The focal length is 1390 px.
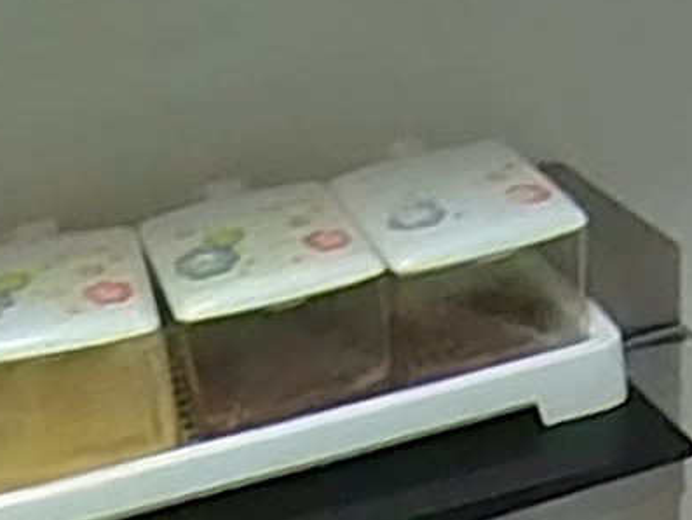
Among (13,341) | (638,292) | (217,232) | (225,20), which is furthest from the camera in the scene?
(225,20)

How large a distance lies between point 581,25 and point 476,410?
370 millimetres

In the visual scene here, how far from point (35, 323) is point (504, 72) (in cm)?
45.6

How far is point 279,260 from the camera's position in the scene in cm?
46.0

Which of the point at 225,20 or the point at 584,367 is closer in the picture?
the point at 584,367

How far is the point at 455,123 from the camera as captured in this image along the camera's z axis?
2.796 ft

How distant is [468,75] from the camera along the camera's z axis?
33.04 inches

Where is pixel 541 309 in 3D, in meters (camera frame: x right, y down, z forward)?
(0.073, 0.019, 0.519)

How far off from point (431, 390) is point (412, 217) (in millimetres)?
61

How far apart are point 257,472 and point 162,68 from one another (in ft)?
1.519

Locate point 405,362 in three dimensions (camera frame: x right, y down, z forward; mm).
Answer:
(20, 35, 481)

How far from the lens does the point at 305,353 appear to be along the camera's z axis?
46.8 centimetres

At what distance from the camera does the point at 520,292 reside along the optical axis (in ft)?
1.748

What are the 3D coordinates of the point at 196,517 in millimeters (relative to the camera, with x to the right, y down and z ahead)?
(-53, 91, 493)

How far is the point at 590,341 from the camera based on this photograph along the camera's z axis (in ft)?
1.615

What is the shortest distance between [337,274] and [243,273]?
3.1 centimetres

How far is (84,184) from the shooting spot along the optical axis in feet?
3.001

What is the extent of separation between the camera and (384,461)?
19.77 inches

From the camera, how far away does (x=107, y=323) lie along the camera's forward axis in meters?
0.436

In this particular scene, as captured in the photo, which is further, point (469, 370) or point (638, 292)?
point (638, 292)

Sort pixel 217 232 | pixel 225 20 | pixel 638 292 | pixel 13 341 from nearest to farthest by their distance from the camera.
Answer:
pixel 13 341 → pixel 217 232 → pixel 638 292 → pixel 225 20
